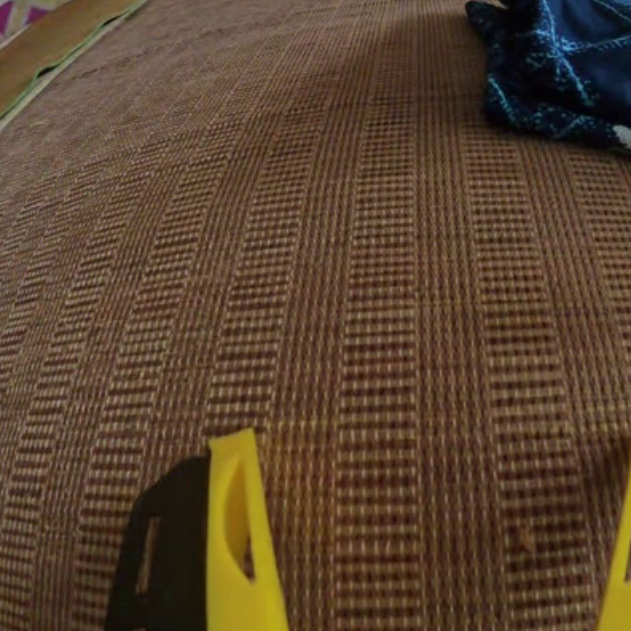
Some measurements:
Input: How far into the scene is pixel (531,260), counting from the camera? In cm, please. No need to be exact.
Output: 24 cm
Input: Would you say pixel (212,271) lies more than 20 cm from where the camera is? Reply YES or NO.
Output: YES
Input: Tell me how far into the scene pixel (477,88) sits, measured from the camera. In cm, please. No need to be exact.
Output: 37 cm
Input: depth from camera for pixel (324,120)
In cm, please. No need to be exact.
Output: 38 cm
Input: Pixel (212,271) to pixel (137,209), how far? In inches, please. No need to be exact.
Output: 5 in
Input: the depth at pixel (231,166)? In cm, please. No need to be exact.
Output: 37 cm
